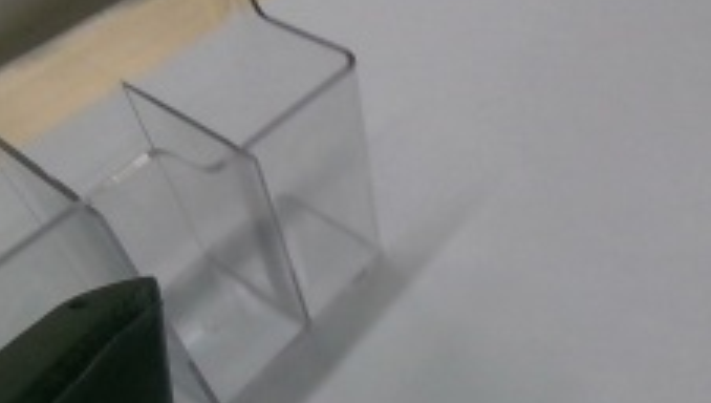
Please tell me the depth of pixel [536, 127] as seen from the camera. approx. 29.4 cm
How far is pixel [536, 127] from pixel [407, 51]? approx. 8.3 cm
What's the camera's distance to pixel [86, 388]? approx. 7.4 cm
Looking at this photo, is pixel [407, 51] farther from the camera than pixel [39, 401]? yes
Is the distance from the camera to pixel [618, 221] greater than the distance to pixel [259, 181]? yes
